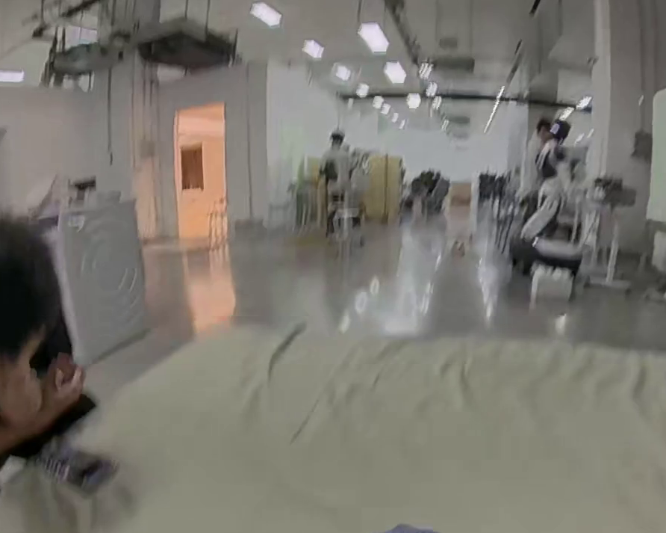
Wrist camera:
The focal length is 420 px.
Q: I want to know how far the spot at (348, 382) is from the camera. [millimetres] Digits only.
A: 777
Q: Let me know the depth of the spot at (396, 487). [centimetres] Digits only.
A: 48
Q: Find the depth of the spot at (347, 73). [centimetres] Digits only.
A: 746
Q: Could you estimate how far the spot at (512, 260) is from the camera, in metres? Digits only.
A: 3.82
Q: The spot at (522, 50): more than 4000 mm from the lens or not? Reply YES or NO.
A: YES
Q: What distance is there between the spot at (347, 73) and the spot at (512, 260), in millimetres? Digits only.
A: 5245
